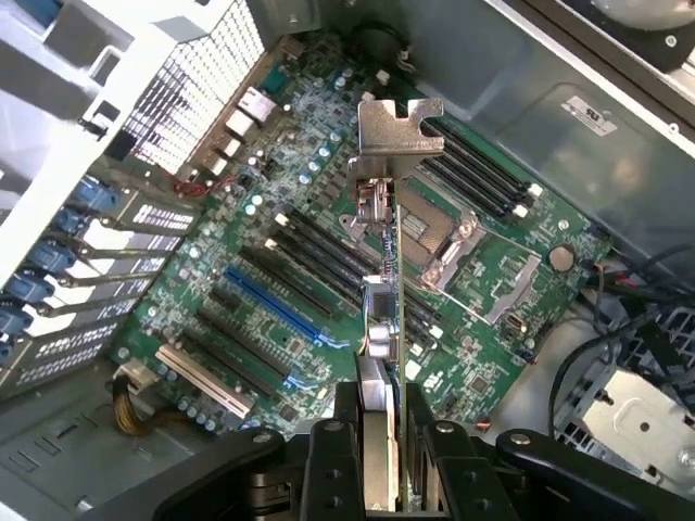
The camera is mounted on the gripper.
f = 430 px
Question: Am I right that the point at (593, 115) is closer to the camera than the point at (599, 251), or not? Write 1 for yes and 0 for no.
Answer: 1

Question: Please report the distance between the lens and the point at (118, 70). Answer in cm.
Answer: 19.1 centimetres

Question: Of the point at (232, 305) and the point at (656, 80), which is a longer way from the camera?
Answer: the point at (232, 305)

